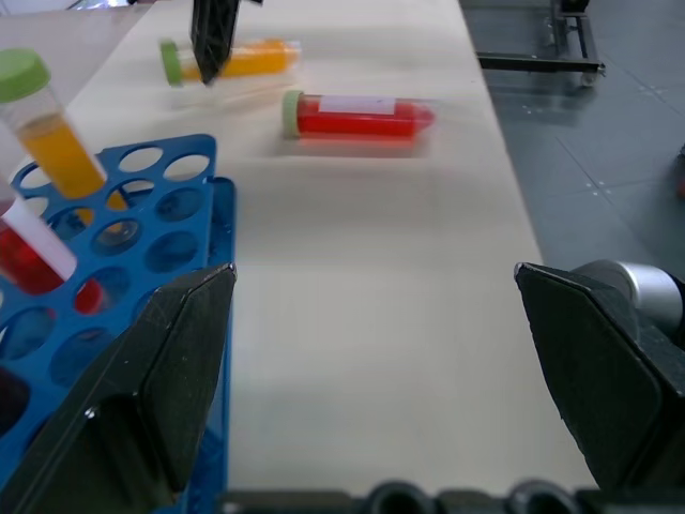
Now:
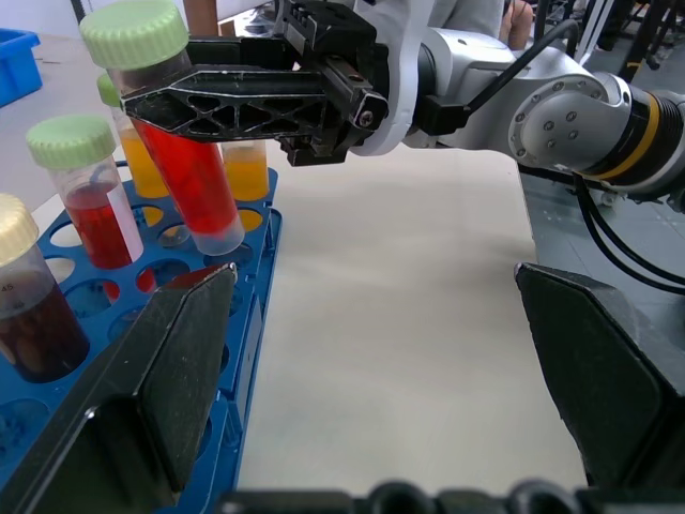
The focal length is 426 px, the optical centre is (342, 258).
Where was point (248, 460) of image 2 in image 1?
[237, 465]
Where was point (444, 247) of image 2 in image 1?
[413, 185]
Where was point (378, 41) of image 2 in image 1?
out of view
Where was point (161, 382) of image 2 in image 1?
on the gripper
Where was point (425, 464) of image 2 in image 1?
[420, 433]
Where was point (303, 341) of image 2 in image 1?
[275, 322]
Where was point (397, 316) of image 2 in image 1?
[371, 274]
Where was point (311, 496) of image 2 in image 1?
on the gripper
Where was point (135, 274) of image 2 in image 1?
[71, 294]
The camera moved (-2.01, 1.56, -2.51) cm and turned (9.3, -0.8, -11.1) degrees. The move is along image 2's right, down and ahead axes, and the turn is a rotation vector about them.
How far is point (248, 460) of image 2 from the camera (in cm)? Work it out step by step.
In image 1: (237, 465)
Lens distortion: small
With the camera's turn undone = (237, 465) rotated by (-9.3, 0.8, 11.1) degrees = (185, 530)
Parallax in y = 530 - 460 = 70 px
Pixels from centre = 530 - 258 = 272 px
Depth = (focal length * move down - pixels from centre * move ahead) / parallax = (426 * 1.56 - 272 * (-2.51)) / 70 = (664.56 - (-682.72)) / 70 = 1347.28 / 70 = 19.2 cm
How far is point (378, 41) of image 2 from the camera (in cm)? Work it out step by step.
In image 1: out of view, so can't triangulate
Depth ~ 18.0 cm
